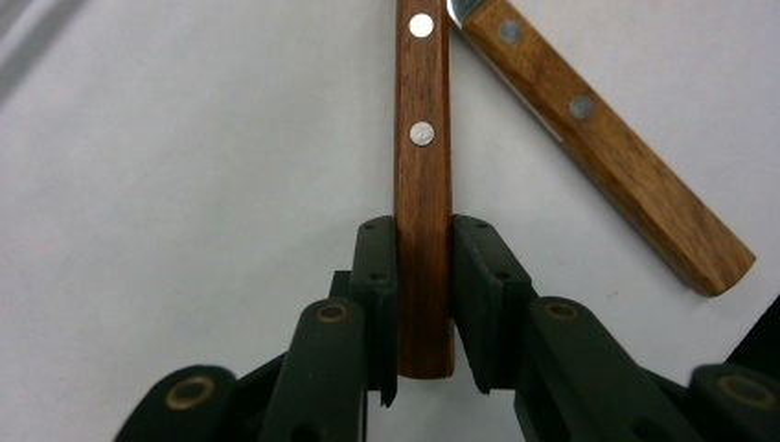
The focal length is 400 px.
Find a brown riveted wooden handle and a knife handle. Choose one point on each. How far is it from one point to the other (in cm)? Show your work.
Brown riveted wooden handle: pixel (424, 186), depth ≈ 8.6 cm
Knife handle: pixel (705, 253), depth ≈ 10.1 cm
Gap in the image plane ≈ 7.5 cm
Depth gap = 10.1 - 8.6 = 1.5 cm
Distance = √(gap in the image plane² + depth gap²) = √(7.5² + 1.5²) = 7.6 cm
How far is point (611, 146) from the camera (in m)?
0.102
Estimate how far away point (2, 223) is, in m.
0.115
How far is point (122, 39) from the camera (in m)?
0.118
